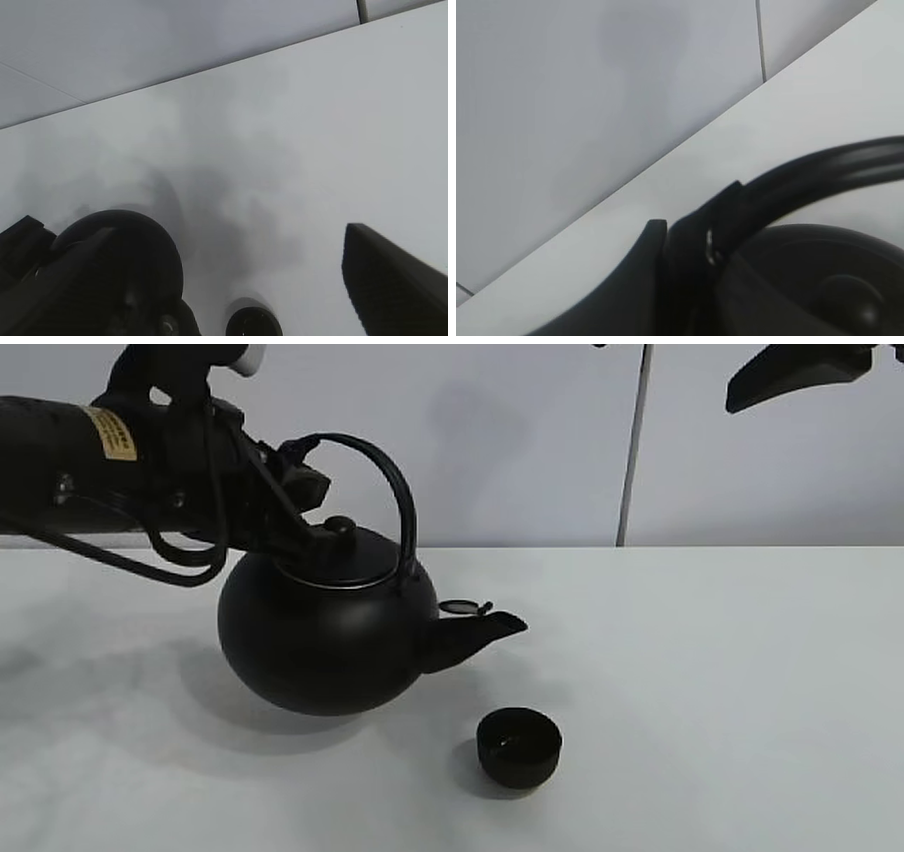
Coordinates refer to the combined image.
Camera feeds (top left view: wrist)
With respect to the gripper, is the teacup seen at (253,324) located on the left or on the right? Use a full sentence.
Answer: To bring the tool in line with the teacup seen at (253,324), nudge it right.
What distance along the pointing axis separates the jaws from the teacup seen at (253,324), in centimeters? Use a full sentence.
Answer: Counting only the direction the gripper points, the teacup seen at (253,324) is ahead of the jaw tips by 19.6 cm.
